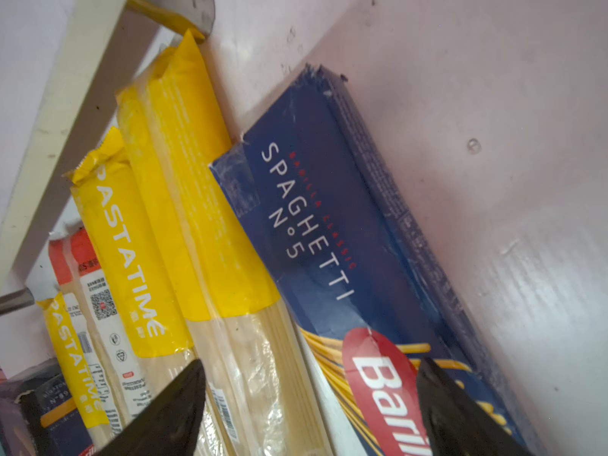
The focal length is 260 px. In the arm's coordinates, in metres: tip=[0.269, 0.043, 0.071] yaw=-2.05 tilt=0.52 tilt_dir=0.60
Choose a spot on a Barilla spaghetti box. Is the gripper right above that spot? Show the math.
Barilla spaghetti box: pixel (304, 179)
Where the gripper would land: (325, 337)
Gap right in the image ≈ -0.011 m
Gap up in the image ≈ 0.064 m
Image right, in the arm's axes = (cos(yaw), sin(yaw)) = (cos(-2.05), sin(-2.05)) = (-0.461, -0.887)
Image up, in the arm's axes = (-sin(yaw), cos(yaw)) = (0.887, -0.461)
Move = gap right · image right + gap up · image up = -0.011 · (-0.461, -0.887) + 0.064 · (0.887, -0.461) = (0.062, -0.020) m
Target = tip + move = (0.269, 0.043) + (0.062, -0.020) = (0.331, 0.023) m
Distance to move = √(0.062² + (-0.020)²) = 0.065 m
Lined up (within 0.02 m)? 0.065 ≥ 0.02, so no
